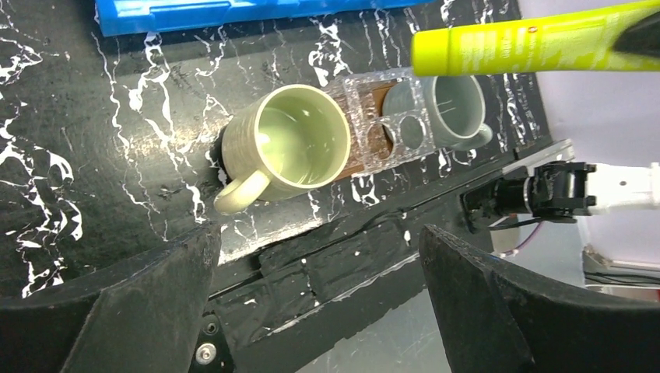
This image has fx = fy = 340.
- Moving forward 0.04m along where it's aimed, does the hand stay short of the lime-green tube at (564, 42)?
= yes
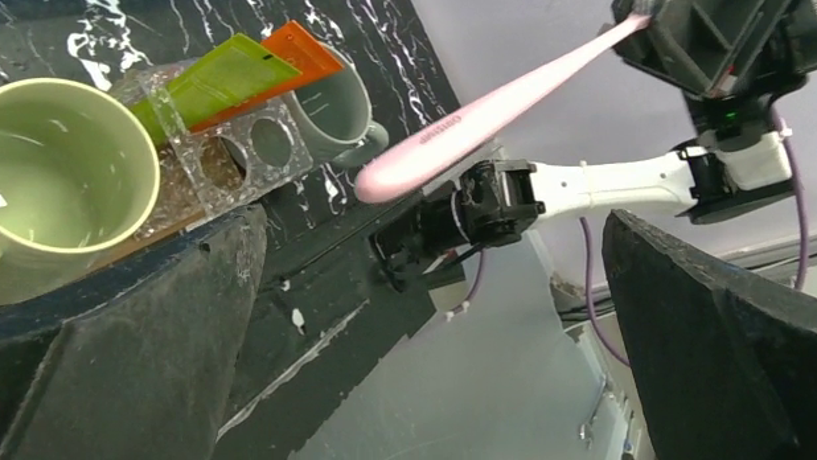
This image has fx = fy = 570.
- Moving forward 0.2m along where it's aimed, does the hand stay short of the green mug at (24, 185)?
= no
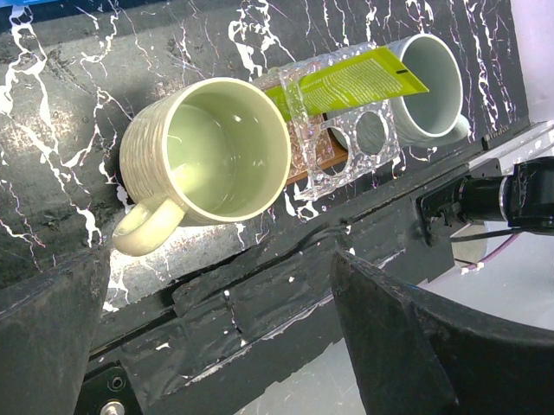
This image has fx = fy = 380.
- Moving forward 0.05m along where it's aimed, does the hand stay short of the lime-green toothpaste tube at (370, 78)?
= yes
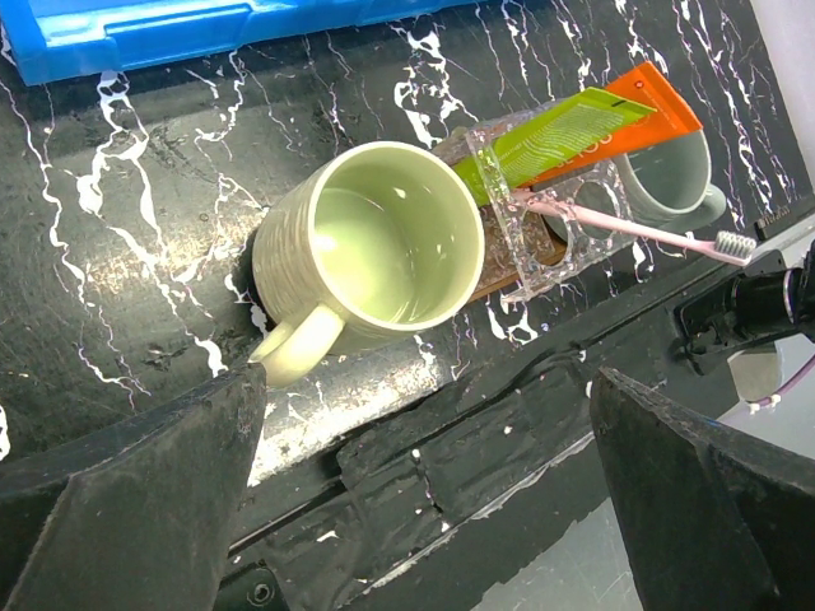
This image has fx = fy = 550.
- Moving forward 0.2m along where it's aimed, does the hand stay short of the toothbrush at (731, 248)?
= no
